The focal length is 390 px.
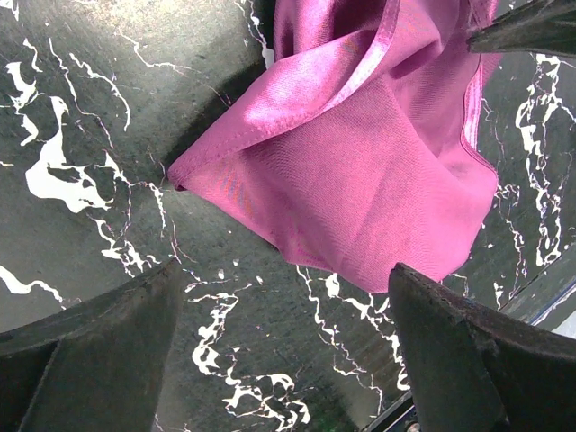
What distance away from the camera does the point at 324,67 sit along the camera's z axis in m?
0.166

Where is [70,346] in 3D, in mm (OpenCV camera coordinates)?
(-41, 25, 73)

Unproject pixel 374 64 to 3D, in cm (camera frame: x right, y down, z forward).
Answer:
(3.6, -6.3, 16.2)

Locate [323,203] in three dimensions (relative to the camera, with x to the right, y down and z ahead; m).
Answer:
(0.017, -0.006, 0.184)

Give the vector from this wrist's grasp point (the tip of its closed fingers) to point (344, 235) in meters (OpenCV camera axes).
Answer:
(0.028, -0.010, 0.036)

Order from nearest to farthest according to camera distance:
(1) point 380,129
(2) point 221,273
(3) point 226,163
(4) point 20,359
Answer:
1. (4) point 20,359
2. (1) point 380,129
3. (3) point 226,163
4. (2) point 221,273

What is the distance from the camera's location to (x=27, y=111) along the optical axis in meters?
0.176

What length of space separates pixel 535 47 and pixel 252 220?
17.3 centimetres

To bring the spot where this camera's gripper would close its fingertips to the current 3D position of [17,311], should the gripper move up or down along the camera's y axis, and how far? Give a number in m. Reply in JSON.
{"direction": "down", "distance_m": 0.032}

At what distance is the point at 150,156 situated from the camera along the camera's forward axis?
207 mm

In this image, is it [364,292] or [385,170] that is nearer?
[385,170]

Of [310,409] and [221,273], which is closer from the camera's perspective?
[221,273]

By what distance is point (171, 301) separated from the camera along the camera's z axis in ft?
0.437

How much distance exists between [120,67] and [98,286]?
4.67 inches

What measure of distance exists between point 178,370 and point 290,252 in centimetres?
11.6

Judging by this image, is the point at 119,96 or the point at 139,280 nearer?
the point at 139,280

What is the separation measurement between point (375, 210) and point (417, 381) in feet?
0.280

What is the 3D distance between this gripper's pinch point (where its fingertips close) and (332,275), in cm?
15.3

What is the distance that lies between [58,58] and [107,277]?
11.5 centimetres

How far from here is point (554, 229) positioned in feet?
1.362

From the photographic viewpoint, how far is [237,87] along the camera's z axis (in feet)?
0.701

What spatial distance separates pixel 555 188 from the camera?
388 millimetres

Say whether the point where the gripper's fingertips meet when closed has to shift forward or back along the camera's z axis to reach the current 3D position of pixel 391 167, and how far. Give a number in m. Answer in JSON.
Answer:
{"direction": "forward", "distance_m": 0.033}

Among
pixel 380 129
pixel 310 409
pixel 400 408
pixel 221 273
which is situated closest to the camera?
pixel 380 129

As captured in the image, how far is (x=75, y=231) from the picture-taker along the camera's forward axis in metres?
0.203

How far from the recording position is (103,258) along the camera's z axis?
8.46 inches

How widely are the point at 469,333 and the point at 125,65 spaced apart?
18.4 centimetres
